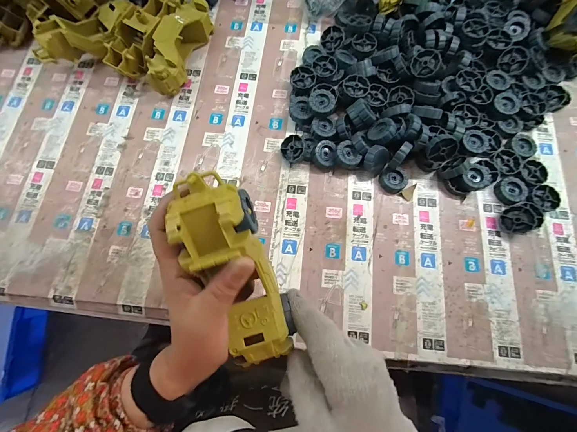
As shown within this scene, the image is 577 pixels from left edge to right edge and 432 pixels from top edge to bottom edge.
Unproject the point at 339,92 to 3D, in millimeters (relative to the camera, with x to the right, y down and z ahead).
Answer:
(76, -187, 404)

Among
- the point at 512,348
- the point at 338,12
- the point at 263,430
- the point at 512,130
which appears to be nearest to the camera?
the point at 263,430

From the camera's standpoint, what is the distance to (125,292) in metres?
0.36

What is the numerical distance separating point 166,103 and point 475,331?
557mm

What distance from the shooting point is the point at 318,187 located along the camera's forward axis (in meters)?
0.39

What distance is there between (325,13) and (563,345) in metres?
0.58

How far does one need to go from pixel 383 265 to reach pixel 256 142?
0.847ft

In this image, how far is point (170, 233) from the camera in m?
0.18

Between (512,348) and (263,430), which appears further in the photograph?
(512,348)

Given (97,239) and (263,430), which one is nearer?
(263,430)

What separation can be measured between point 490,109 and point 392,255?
0.28 m

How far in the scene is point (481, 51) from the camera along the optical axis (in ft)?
1.40

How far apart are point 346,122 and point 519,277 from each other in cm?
31.9

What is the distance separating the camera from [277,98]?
430 mm

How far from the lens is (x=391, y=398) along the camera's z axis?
21.5 cm

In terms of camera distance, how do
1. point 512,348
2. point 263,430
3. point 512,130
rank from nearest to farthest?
1. point 263,430
2. point 512,348
3. point 512,130

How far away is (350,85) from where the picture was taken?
39.7cm

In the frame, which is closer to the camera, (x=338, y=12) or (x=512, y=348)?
(x=512, y=348)

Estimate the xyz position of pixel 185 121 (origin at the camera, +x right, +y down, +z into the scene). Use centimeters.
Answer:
(-16.3, -15.0, 42.6)

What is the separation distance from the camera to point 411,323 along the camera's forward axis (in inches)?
13.63

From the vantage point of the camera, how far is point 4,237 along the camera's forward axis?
39.0cm

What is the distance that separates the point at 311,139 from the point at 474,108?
25.1 centimetres

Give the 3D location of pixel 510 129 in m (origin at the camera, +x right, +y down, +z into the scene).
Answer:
(0.339, -0.132, 0.410)
